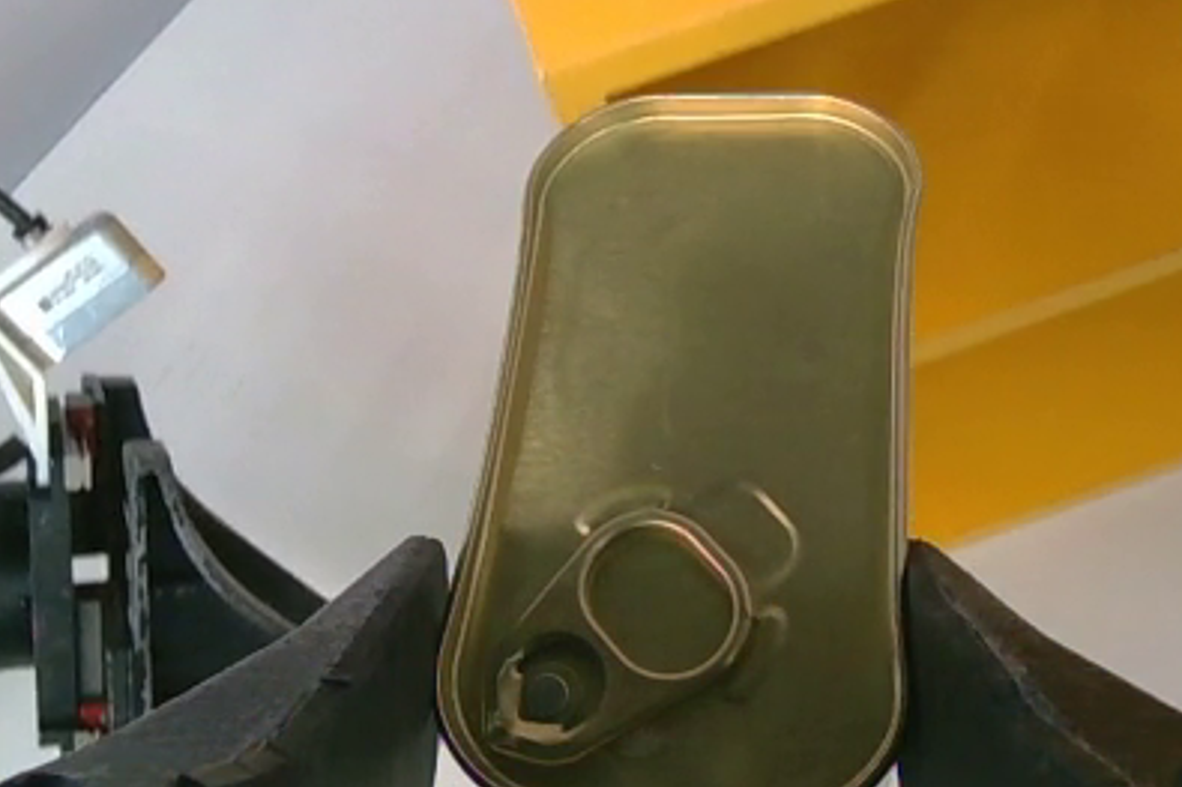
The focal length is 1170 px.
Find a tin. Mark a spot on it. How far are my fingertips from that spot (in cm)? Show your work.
Where the fingertips would meet: at (671, 559), depth ≈ 14.9 cm
Tin: at (671, 635), depth ≈ 13.2 cm
Forward = object depth - fingertip depth = 13.2 - 14.9 = -1.7 cm
Right of the fingertips ≈ 0.0 cm
Down from the fingertips ≈ 0.7 cm
Distance = sqrt(forward^2 + right^2 + down^2) = sqrt((-1.7)^2 + 0.0^2 + 0.7^2) = 1.8 cm
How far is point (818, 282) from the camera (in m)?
0.150
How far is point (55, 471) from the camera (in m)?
0.331
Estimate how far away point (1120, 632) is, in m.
0.514
